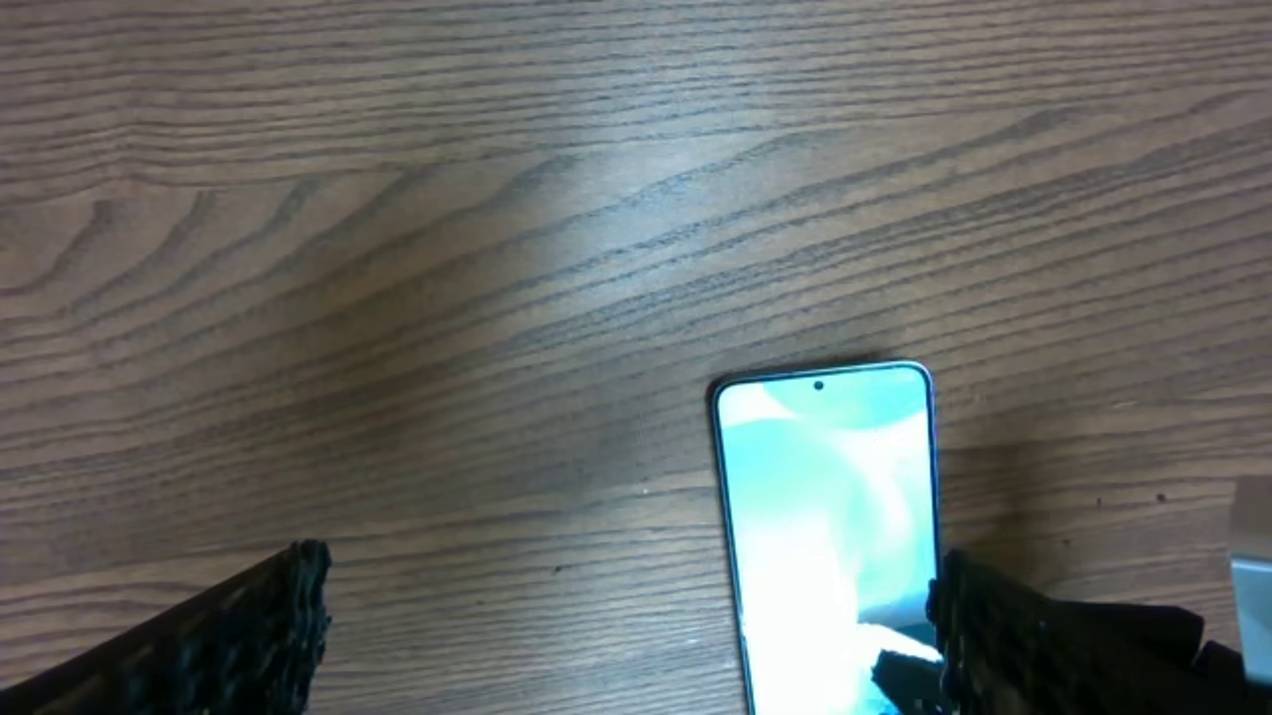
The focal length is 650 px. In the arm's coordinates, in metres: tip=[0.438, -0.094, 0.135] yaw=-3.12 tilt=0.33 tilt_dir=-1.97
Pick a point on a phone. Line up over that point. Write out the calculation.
Phone: at (823, 429)
Going straight down, the gripper lands at: (580, 394)
Error right in the image ≈ 0.089 m
Error up in the image ≈ -0.013 m
Image right, in the arm's axes = (cos(yaw), sin(yaw)) = (cos(-3.12), sin(-3.12)) = (-1.000, -0.022)
Image up, in the arm's axes = (-sin(yaw), cos(yaw)) = (0.022, -1.000)
Move = error right · image right + error up · image up = 0.089 · (-1.000, -0.022) + (-0.013) · (0.022, -1.000) = (-0.089, 0.011) m
Target = tip + move = (0.438, -0.094) + (-0.089, 0.011) = (0.349, -0.083) m
Length of the move = √((-0.089)² + 0.011²) = 0.090 m
Lined up before moving (within 0.02 m)? 0.090 ≥ 0.02, so no
